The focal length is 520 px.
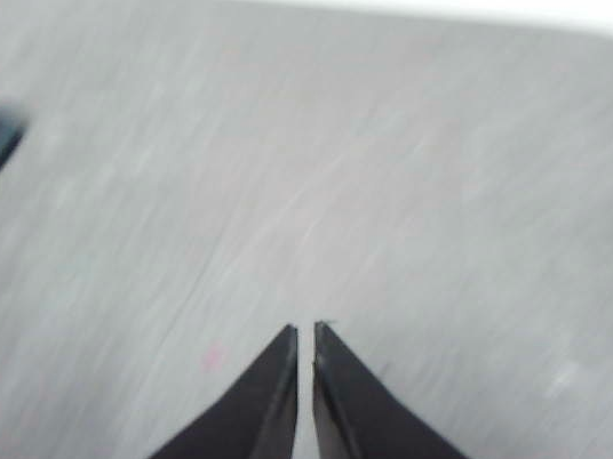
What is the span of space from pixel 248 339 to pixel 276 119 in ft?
0.764

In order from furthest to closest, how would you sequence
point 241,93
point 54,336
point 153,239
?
point 241,93 → point 153,239 → point 54,336

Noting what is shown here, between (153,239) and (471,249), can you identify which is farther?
(471,249)

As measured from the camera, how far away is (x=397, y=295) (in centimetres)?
32.0

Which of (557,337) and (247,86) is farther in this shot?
(247,86)

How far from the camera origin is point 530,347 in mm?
300

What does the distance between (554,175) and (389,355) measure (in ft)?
0.804

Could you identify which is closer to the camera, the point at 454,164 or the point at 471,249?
the point at 471,249

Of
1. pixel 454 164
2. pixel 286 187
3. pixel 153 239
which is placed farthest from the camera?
pixel 454 164

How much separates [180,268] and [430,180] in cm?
20.8

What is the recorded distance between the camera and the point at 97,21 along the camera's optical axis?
1.856 ft

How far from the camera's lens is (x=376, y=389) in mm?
92

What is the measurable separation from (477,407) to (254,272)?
146 mm

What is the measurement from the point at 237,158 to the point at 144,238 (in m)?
0.109

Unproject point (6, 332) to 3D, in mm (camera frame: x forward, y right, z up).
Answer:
(274, -158, -54)

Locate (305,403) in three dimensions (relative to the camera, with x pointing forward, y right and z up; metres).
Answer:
(0.264, 0.000, -0.088)

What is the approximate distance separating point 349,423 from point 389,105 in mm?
446

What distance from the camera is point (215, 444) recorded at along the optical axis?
0.075 metres

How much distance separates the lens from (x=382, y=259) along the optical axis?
341 mm

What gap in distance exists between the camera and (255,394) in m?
0.090

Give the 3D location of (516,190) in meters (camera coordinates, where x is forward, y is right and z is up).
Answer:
(0.412, 0.167, 0.031)

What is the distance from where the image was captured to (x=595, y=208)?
0.405m

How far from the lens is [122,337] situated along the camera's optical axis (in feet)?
0.917
